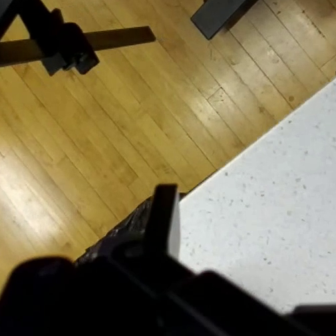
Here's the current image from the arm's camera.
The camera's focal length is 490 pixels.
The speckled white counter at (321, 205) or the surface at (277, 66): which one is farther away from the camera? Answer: surface at (277, 66)
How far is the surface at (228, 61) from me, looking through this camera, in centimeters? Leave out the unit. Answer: 127.4
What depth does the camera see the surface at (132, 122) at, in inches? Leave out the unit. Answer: 58.8
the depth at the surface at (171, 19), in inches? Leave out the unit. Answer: 51.6
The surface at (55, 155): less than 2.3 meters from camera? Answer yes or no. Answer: yes
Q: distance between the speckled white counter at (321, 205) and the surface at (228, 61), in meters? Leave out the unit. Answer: 0.994
